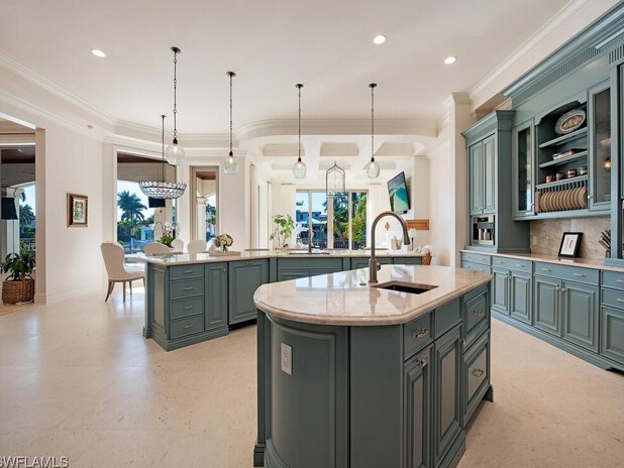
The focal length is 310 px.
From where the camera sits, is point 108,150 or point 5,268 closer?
point 5,268

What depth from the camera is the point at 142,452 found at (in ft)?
5.53

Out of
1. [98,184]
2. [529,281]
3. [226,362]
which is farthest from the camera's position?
[98,184]

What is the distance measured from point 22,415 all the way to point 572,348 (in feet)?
14.8

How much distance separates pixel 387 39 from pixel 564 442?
385cm

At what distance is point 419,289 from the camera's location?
184 centimetres

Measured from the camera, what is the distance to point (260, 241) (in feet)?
29.3

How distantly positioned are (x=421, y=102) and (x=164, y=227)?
6.11m

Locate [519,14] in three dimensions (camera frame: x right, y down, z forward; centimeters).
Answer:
(207, -219, 304)

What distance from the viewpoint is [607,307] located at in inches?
101

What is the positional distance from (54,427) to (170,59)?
3.95 m

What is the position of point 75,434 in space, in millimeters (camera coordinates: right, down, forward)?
(-1417, 1199, 1840)

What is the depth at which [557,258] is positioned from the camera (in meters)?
3.36

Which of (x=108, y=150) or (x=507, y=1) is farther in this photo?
(x=108, y=150)

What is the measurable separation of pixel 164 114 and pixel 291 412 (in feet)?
19.8

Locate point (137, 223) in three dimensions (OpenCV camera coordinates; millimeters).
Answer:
(-4512, -277, 7952)

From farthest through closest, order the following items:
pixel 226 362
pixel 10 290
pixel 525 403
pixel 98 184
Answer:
1. pixel 98 184
2. pixel 10 290
3. pixel 226 362
4. pixel 525 403

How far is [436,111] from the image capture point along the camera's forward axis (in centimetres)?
548

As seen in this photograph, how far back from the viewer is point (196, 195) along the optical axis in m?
7.47

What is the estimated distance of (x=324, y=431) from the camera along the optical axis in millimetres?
1196

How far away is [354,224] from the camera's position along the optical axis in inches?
419

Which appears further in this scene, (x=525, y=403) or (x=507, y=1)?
(x=507, y=1)

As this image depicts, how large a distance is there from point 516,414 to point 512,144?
11.2ft
